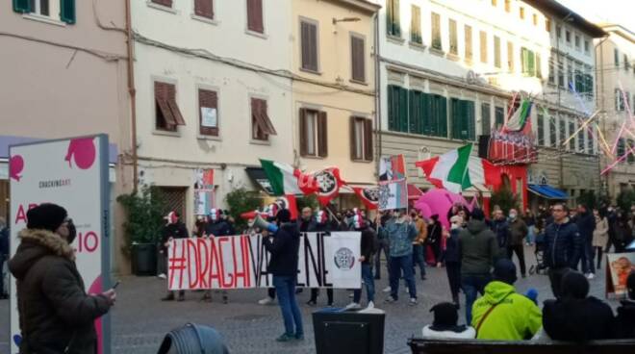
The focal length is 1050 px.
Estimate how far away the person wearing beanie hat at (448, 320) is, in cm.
767.6
